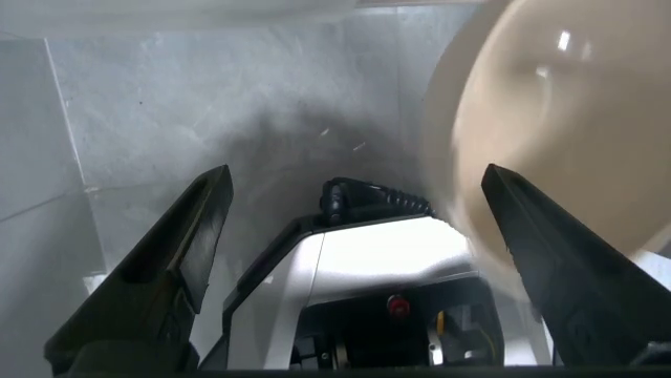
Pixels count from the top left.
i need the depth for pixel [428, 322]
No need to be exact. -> Roughly 47 cm from the viewpoint.
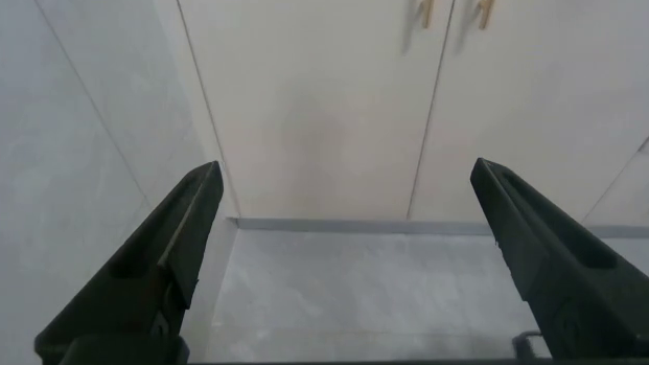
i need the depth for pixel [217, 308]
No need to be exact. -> Roughly 77 cm from the viewpoint.
